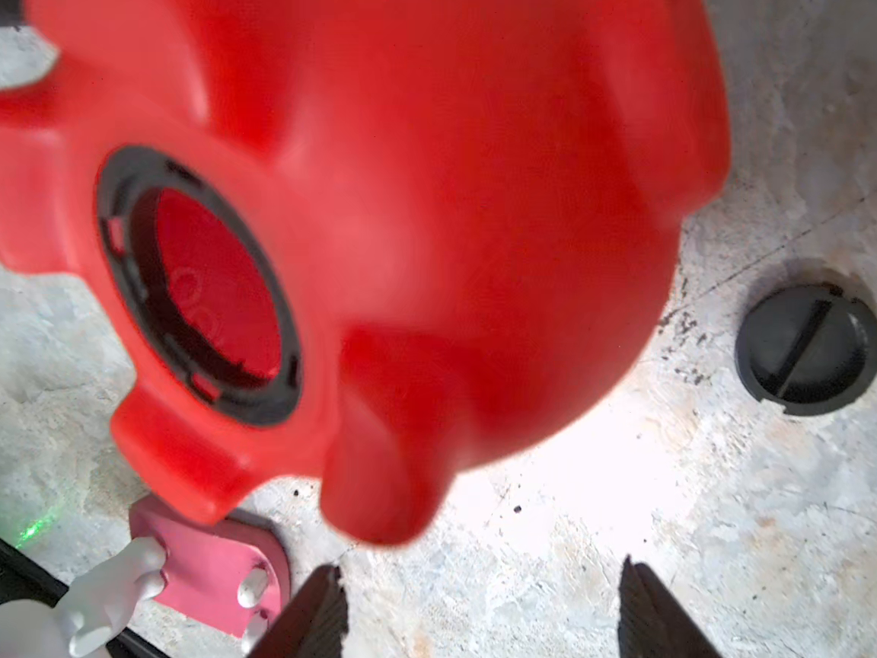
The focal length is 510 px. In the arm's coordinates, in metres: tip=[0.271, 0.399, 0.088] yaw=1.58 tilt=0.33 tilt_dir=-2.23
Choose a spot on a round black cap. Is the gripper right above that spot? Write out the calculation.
Round black cap: pixel (808, 352)
Spot straight below the gripper: (535, 399)
Error right in the picture ≈ 0.075 m
Error up in the picture ≈ 0.024 m
Picture right, in the arm's axes = (cos(yaw), sin(yaw)) = (cos(1.58), sin(1.58)) = (-0.009, 1.000)
Picture up, in the arm's axes = (-sin(yaw), cos(yaw)) = (-1.000, -0.009)
Move = error right * picture right + error up * picture up = 0.075 * (-0.009, 1.000) + 0.024 * (-1.000, -0.009) = (-0.025, 0.075) m
Target = tip + move = (0.271, 0.399) + (-0.025, 0.075) = (0.246, 0.474) m
Distance to move = sqrt((-0.025)^2 + 0.075^2) = 0.079 m
Lined up (within 0.02 m)? 0.079 >= 0.02, so no
